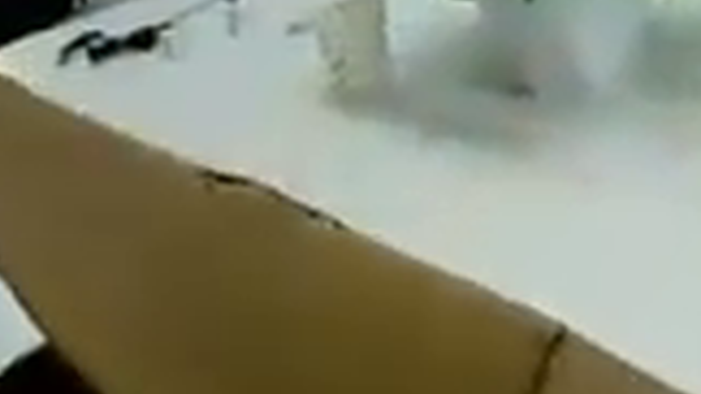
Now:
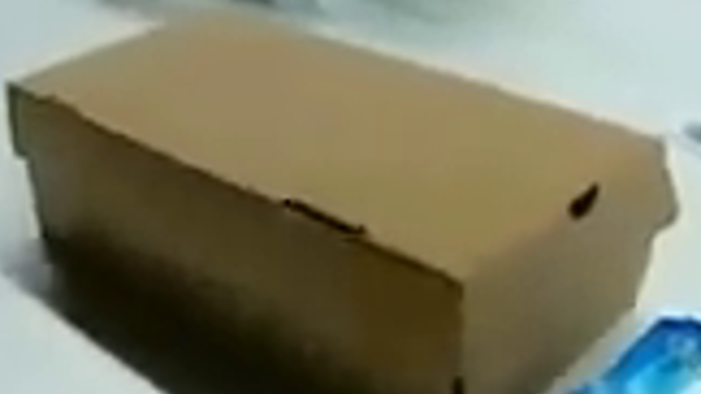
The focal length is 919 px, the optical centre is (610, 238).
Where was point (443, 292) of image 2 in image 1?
out of view
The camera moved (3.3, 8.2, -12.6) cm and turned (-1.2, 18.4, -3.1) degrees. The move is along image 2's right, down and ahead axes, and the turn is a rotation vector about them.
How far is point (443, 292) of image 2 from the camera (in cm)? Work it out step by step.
Match in image 1: out of view, so can't triangulate
Estimated depth: about 28.8 cm
